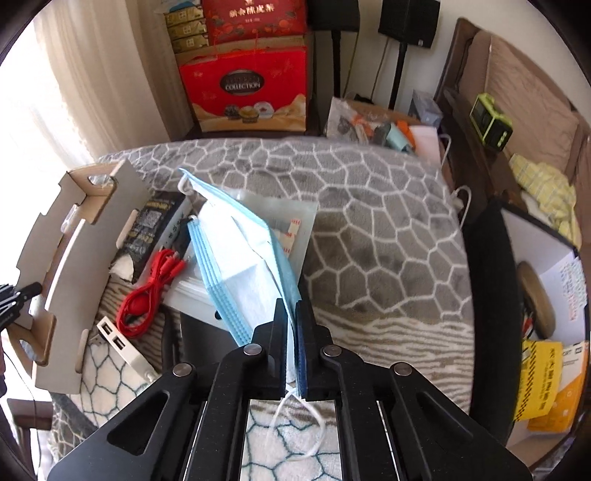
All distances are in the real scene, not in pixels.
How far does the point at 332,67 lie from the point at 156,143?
641 millimetres

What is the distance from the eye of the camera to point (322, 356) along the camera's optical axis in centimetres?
7.5

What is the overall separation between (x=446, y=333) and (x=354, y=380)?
14.5 centimetres

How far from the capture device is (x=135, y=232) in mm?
181

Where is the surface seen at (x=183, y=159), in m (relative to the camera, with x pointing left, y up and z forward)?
(0.143, 0.115, 0.264)

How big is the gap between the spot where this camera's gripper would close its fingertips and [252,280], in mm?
33

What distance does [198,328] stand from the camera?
0.15 m

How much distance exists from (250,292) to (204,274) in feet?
0.12

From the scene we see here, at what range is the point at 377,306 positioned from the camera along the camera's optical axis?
0.17m

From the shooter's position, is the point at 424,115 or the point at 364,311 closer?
the point at 364,311

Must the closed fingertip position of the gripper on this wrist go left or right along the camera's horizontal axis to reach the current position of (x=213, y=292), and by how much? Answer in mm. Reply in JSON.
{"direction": "left", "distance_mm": 54}

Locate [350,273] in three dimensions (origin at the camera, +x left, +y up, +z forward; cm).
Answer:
(-4.9, -2.3, 18.1)

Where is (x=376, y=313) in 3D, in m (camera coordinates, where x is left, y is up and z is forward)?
(-0.067, -0.053, 0.163)

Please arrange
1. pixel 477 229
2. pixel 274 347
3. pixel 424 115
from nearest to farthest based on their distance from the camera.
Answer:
pixel 274 347 → pixel 477 229 → pixel 424 115

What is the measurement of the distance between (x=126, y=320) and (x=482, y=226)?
38.4 centimetres

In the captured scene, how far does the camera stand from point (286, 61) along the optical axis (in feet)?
1.31

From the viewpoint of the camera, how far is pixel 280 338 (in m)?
0.09

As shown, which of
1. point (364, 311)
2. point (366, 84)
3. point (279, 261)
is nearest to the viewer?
point (279, 261)

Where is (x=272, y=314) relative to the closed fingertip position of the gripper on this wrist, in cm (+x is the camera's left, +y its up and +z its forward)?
(1.2, -0.6, 0.7)

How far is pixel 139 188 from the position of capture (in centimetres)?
21.0

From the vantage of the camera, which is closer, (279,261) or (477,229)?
(279,261)

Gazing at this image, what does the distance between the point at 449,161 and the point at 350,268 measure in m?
0.56

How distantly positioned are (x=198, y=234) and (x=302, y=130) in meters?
0.52

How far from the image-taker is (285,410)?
0.13 metres

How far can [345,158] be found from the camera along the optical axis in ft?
0.82

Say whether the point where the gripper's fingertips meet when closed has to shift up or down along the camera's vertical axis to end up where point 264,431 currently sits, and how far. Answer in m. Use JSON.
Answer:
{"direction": "down", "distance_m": 0.095}

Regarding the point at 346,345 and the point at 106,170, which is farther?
the point at 106,170
